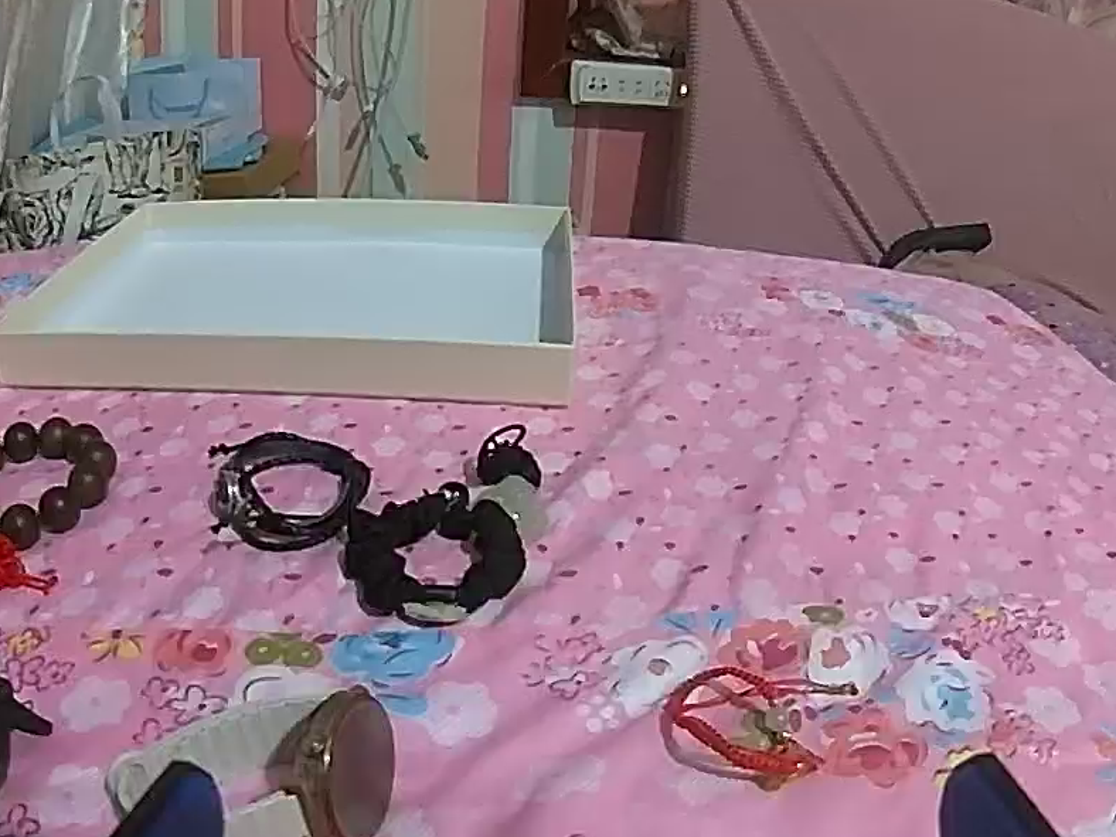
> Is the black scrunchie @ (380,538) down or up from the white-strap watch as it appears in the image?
up
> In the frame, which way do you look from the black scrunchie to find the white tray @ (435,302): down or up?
up
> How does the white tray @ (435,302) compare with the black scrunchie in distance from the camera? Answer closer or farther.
farther
